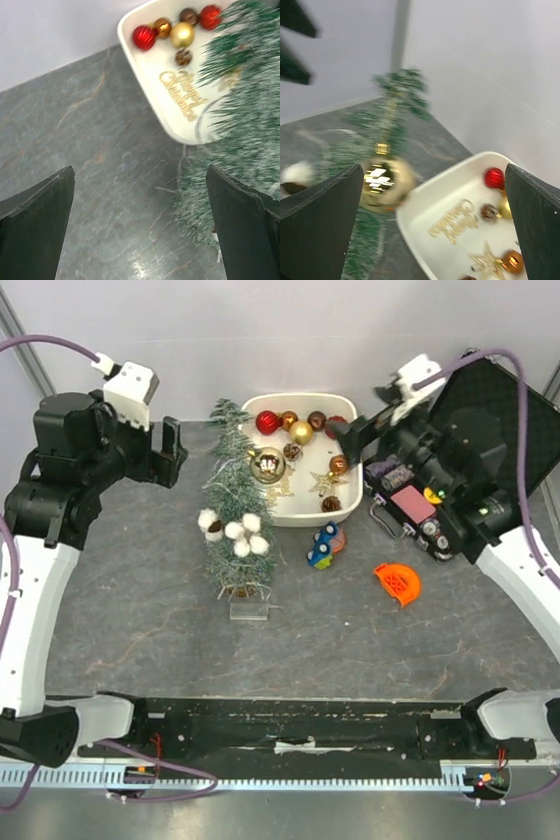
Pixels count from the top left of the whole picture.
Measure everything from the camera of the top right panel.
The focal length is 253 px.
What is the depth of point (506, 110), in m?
0.63
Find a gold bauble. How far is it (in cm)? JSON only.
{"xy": [384, 183], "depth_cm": 22.6}
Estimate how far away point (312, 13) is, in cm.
62.8
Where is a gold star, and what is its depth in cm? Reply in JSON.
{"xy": [485, 263], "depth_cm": 53.5}
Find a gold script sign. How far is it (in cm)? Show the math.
Pixel: (453, 218)
Opposite edges: (445, 213), (462, 231)
Apparent size = sqrt((462 - 445)^2 + (231 - 213)^2) = 25 px
Actual size: about 5.7 cm
Depth = focal length * actual size / apparent size = 253 * 5.7 / 25 = 57.7 cm
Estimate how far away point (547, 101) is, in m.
0.55
